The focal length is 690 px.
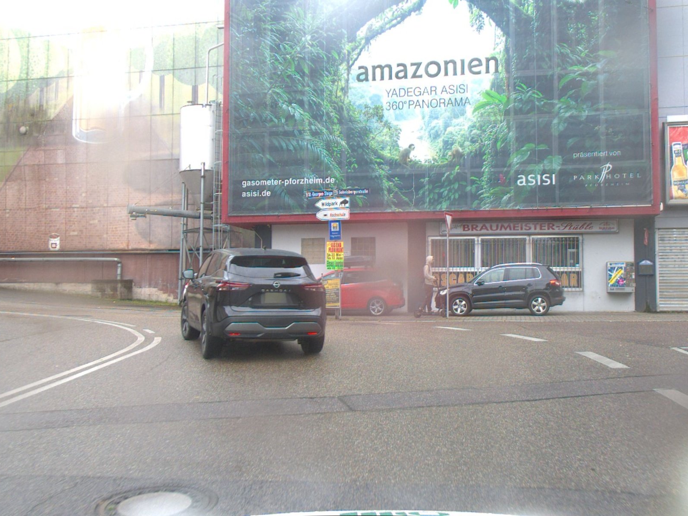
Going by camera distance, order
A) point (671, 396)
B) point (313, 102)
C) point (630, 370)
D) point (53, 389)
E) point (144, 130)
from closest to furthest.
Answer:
point (671, 396)
point (53, 389)
point (630, 370)
point (313, 102)
point (144, 130)

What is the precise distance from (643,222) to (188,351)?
62.2 feet

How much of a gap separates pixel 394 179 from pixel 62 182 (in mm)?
21732

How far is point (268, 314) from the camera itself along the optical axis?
962 centimetres

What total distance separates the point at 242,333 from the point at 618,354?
5515 mm

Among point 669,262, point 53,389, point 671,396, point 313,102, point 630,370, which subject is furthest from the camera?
point 313,102

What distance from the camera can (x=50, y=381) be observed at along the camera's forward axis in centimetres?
868

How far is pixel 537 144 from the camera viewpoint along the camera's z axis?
24.5m

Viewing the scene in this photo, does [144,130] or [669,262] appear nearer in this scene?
[669,262]

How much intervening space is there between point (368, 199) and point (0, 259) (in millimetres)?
23619

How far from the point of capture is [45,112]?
38.9 m

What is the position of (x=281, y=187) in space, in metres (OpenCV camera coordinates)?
(-2.39, -2.56, 26.59)

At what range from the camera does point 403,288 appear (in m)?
24.9

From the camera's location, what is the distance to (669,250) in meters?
24.4

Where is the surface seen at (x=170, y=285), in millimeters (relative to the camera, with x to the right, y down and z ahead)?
(-9075, 1364, 36647)

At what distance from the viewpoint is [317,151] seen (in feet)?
86.5

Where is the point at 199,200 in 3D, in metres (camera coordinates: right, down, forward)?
(-7.01, -2.67, 33.86)

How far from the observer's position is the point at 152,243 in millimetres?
37208

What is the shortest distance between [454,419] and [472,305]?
17.3 metres

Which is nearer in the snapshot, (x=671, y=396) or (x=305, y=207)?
(x=671, y=396)

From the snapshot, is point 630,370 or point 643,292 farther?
point 643,292

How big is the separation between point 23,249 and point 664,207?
32.7 meters

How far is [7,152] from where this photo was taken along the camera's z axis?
39.3m
